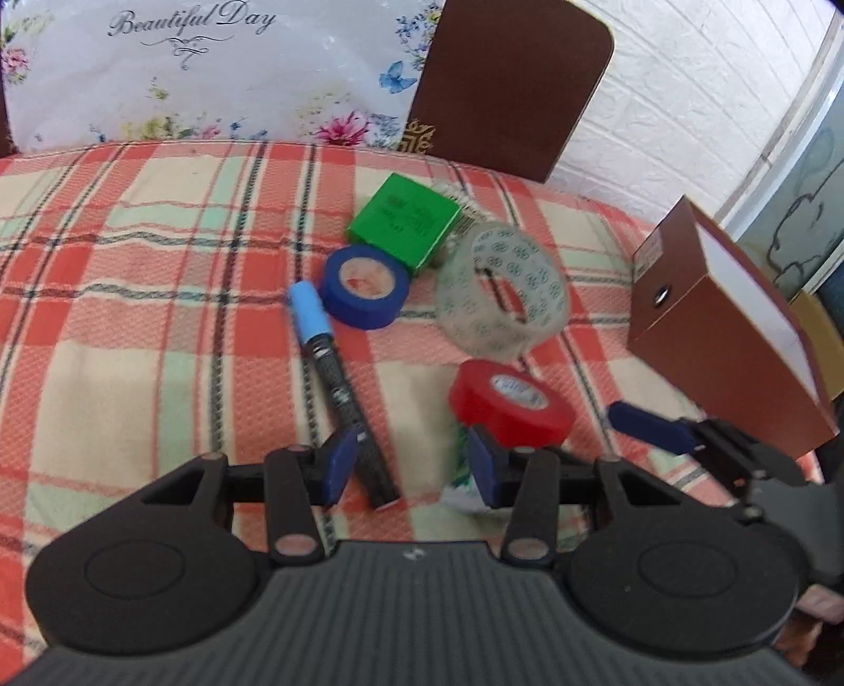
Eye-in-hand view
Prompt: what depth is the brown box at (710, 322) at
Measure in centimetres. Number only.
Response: 24.7

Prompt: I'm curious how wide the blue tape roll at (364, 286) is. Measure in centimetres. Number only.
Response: 5.2

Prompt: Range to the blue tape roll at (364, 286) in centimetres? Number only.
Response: 23.9

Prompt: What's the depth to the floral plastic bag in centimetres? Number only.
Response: 31.0

